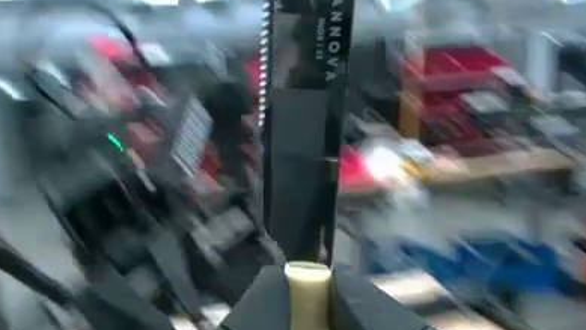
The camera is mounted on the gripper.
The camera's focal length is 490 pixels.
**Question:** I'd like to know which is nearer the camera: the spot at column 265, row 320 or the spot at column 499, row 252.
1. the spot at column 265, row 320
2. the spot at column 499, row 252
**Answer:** 1

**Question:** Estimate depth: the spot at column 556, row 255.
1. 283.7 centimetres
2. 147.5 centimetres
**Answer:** 1

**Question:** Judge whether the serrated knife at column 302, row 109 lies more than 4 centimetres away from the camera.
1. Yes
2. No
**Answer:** 1

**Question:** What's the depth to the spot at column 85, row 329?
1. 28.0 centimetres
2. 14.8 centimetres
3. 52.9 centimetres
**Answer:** 1

